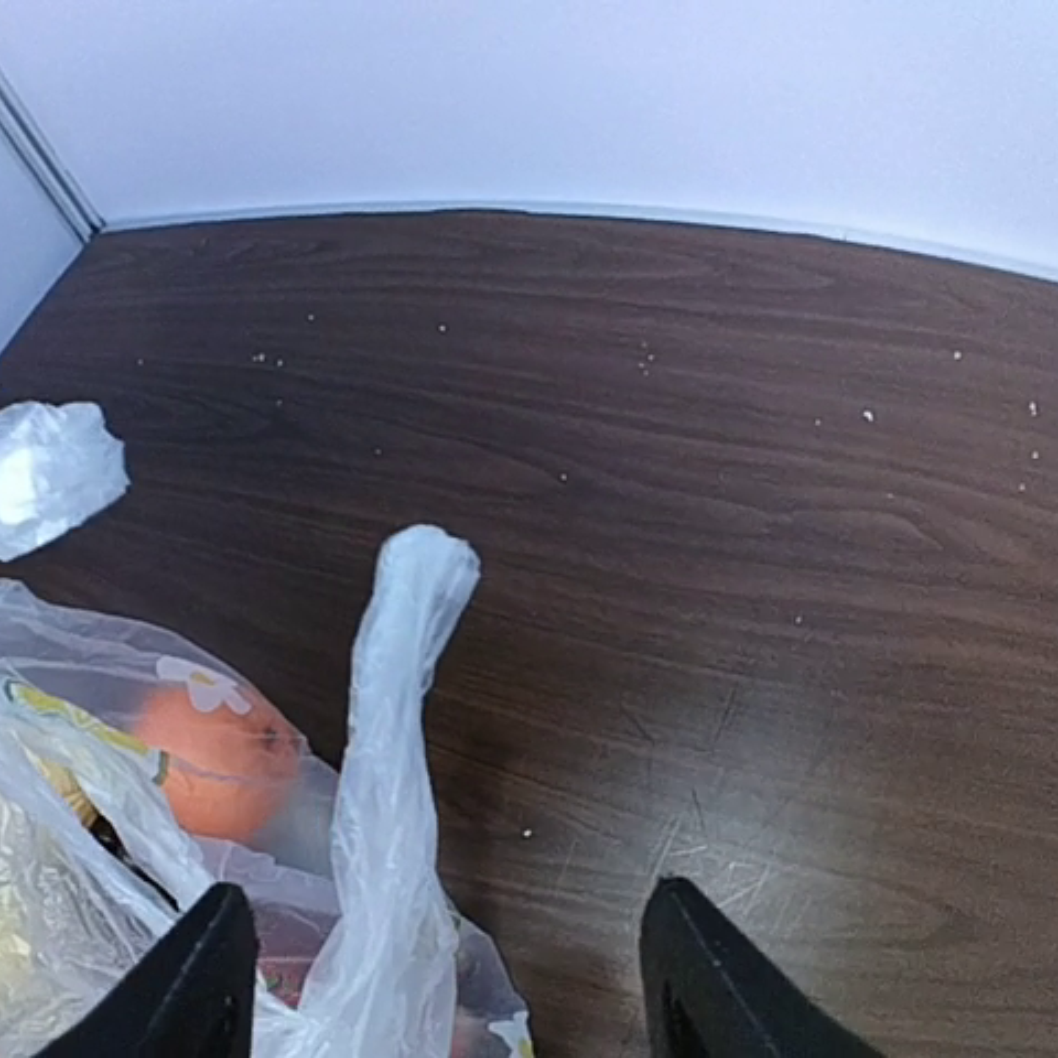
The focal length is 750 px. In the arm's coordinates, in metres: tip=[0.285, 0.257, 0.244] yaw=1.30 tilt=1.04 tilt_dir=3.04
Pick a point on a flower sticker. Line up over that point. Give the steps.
Flower sticker: pixel (510, 1030)
Spot straight below the gripper: (603, 951)
Error right in the picture ≈ -0.041 m
Error up in the picture ≈ -0.033 m
Picture right, in the arm's axes = (cos(yaw), sin(yaw)) = (cos(1.30), sin(1.30)) = (0.267, 0.964)
Picture up, in the arm's axes = (-sin(yaw), cos(yaw)) = (-0.964, 0.267)
Move = error right × picture right + error up × picture up = -0.041 × (0.267, 0.964) + (-0.033) × (-0.964, 0.267) = (0.021, -0.048) m
New position = tip + move = (0.285, 0.257) + (0.021, -0.048) = (0.306, 0.209) m
Length of the move = √(0.021² + (-0.048)²) = 0.052 m
Lined up before the move (within 0.02 m)? 0.052 ≥ 0.02, so no
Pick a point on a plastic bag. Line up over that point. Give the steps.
Plastic bag: pixel (7, 704)
Spot straight below the gripper: (603, 951)
Error right in the picture ≈ -0.147 m
Error up in the picture ≈ 0.059 m
Picture right, in the arm's axes = (cos(yaw), sin(yaw)) = (cos(1.30), sin(1.30)) = (0.267, 0.964)
Picture up, in the arm's axes = (-sin(yaw), cos(yaw)) = (-0.964, 0.267)
Move = error right × picture right + error up × picture up = -0.147 × (0.267, 0.964) + 0.059 × (-0.964, 0.267) = (-0.096, -0.126) m
New position = tip + move = (0.285, 0.257) + (-0.096, -0.126) = (0.189, 0.131) m
Length of the move = √((-0.096)² + (-0.126)²) = 0.158 m
Lined up before the move (within 0.02 m)? 0.158 ≥ 0.02, so no
